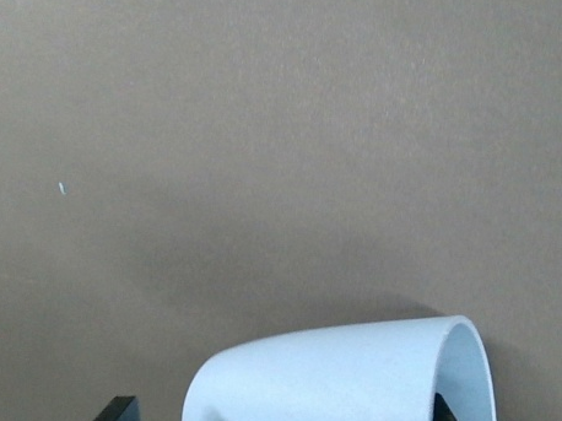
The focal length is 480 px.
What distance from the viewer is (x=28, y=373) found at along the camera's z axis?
0.307 m

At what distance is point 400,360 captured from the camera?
0.450ft

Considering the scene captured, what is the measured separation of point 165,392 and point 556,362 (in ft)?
0.632

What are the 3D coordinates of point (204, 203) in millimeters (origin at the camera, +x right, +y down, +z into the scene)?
(-40, -3, 252)

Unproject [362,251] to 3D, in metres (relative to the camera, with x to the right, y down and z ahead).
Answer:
(0.037, 0.018, 0.210)

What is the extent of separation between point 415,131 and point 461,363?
9.7 centimetres

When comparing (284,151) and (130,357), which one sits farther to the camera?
(130,357)

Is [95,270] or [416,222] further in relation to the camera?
[95,270]

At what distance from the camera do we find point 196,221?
253 millimetres

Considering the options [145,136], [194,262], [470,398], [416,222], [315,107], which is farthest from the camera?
[145,136]

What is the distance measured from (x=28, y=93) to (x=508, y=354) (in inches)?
12.56

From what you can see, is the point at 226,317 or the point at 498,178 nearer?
the point at 498,178

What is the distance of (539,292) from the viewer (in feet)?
0.577

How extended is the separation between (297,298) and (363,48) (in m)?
0.118

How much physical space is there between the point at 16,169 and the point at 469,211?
284mm

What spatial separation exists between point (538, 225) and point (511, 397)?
6.9 centimetres

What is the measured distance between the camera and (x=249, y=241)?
0.779 feet

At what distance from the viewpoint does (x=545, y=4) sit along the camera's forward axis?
0.603 ft

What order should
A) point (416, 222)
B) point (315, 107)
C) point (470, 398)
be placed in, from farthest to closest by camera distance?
point (315, 107)
point (416, 222)
point (470, 398)

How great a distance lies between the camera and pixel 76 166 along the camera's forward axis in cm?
29.8

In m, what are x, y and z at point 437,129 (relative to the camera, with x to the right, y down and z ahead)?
(0.066, -0.034, 0.199)

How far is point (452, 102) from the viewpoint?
0.197m

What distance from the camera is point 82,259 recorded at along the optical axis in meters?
0.291
